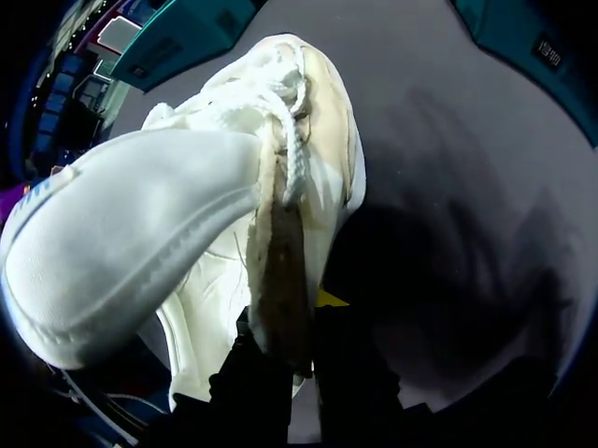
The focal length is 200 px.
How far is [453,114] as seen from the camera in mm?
120

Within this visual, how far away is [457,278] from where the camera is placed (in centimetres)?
11.5

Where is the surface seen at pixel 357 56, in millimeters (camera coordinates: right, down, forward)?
(56, -165, 152)

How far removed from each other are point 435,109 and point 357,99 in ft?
0.238

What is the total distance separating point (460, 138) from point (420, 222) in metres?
0.083

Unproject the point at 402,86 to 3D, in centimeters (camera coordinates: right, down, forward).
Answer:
(9.1, -11.7, 13.6)

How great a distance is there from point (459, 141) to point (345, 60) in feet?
0.449

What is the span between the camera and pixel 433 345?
4.48 inches

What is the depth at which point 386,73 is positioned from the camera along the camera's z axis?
141mm

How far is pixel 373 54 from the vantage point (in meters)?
0.146

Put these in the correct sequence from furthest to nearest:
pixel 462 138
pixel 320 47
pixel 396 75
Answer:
pixel 320 47 > pixel 396 75 > pixel 462 138

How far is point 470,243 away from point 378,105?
0.451 ft

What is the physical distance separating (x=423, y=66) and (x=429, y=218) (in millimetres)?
153

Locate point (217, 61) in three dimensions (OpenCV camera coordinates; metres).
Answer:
(-0.139, -0.248, 0.226)

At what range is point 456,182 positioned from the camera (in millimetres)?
120

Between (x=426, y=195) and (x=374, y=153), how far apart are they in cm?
5.3

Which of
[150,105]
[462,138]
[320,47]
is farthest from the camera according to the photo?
[150,105]

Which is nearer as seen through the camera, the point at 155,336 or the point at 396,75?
the point at 396,75

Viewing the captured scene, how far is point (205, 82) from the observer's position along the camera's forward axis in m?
0.228

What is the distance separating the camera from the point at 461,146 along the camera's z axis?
11.8 cm

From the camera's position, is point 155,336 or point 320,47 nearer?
point 320,47

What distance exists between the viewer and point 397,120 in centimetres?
13.8
